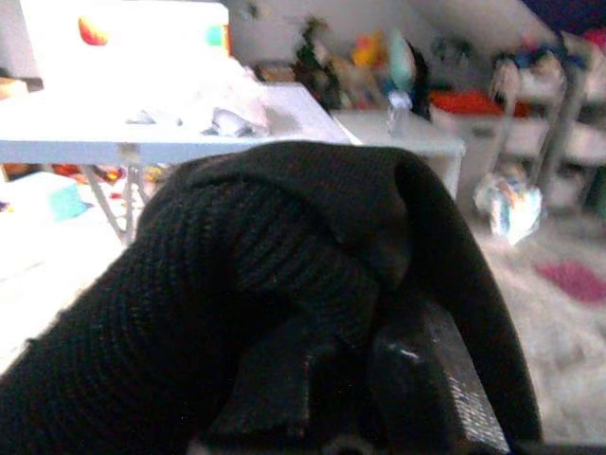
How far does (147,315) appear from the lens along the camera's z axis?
0.054m

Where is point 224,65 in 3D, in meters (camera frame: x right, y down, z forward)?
(-0.139, -0.280, 0.687)

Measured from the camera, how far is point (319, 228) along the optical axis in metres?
0.058

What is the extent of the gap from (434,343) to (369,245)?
0.018 meters

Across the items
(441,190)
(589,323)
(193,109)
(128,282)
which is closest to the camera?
(128,282)

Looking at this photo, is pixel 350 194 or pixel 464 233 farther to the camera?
pixel 464 233

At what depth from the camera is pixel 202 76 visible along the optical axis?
653 mm

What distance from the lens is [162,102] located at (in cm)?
70.9

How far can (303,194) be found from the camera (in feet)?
0.189

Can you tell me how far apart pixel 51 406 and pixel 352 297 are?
46 millimetres

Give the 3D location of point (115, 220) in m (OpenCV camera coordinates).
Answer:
(-0.501, -0.006, 1.028)

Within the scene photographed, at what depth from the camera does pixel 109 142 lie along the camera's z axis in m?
0.623

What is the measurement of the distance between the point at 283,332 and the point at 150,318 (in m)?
0.020

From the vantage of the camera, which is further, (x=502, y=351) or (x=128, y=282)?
(x=502, y=351)

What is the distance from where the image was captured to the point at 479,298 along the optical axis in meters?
0.088

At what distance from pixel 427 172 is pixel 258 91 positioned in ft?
2.180

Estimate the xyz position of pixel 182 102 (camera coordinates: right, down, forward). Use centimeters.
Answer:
(-20.9, -20.8, 66.7)

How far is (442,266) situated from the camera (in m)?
0.084

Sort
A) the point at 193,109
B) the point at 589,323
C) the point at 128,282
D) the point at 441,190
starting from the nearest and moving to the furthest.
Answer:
the point at 128,282 < the point at 441,190 < the point at 193,109 < the point at 589,323

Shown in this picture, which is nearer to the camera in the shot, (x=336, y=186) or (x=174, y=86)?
(x=336, y=186)

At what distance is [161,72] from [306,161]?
0.787 metres

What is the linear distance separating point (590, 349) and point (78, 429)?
1494 mm

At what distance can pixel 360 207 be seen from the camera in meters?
0.060
